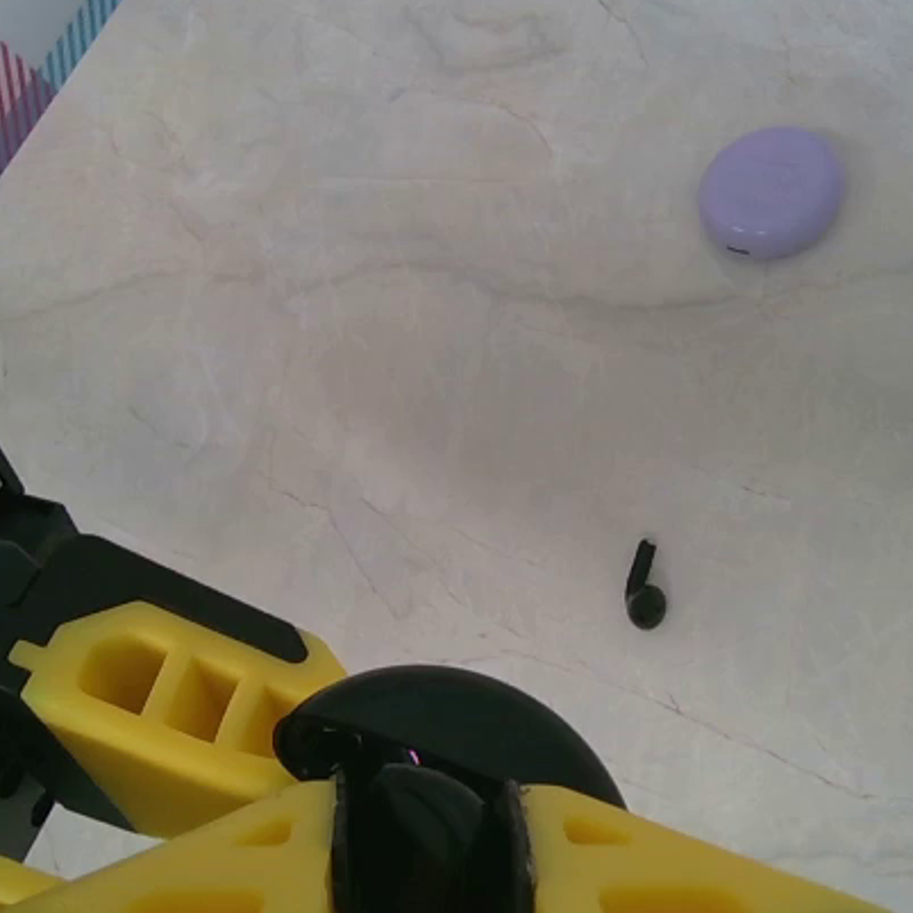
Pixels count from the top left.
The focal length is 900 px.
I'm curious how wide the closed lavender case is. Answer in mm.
51
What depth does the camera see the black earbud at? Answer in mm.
87
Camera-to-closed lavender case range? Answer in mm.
321
